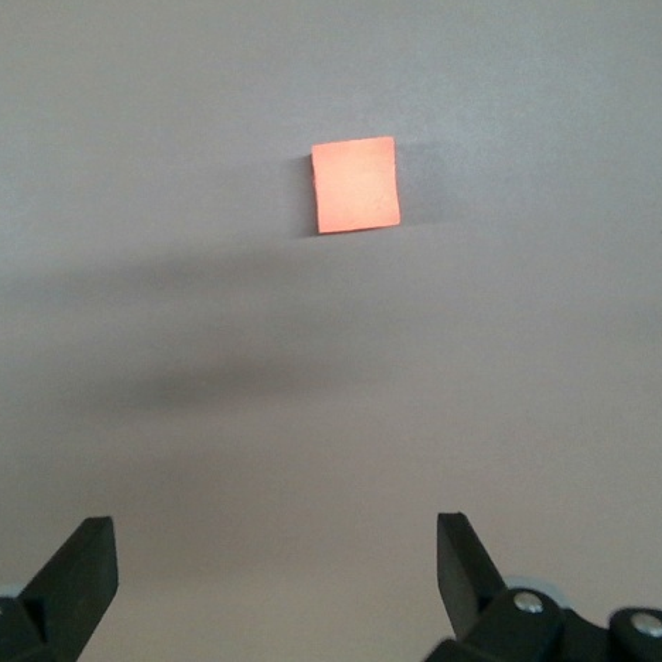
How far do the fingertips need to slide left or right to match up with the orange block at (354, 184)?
Right 0.044 meters.
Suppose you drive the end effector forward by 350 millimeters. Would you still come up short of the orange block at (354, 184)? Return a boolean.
False
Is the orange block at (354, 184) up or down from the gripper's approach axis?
Up.
